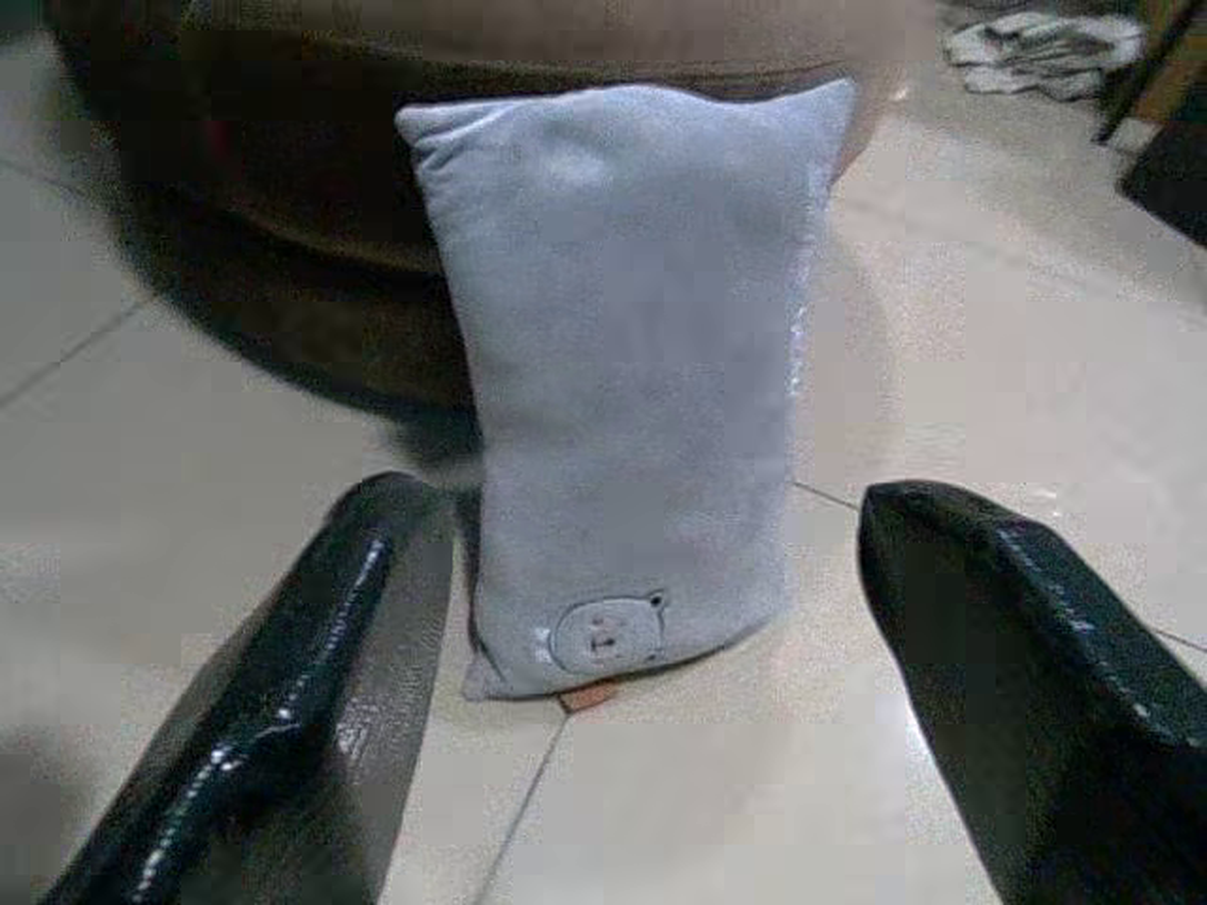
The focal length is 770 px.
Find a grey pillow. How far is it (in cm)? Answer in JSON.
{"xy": [627, 230], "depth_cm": 39.7}
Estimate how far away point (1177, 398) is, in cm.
86.4
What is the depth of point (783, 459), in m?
0.508
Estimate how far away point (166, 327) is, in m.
0.753
